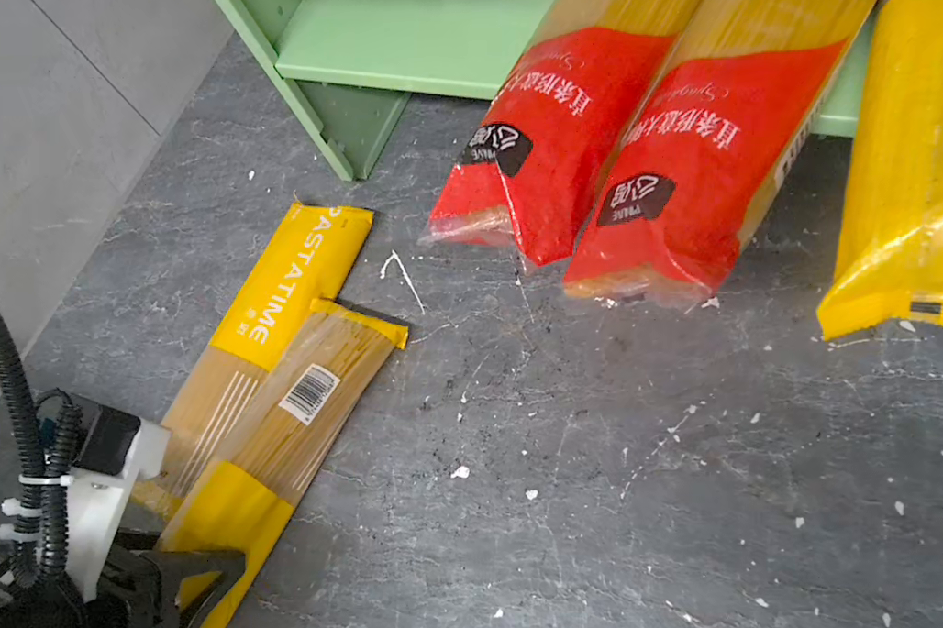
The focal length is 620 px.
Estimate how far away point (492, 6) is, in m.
0.382
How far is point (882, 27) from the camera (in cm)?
27.7
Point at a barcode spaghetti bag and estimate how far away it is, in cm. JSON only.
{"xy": [522, 186], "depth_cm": 28.0}
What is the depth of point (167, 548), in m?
0.399
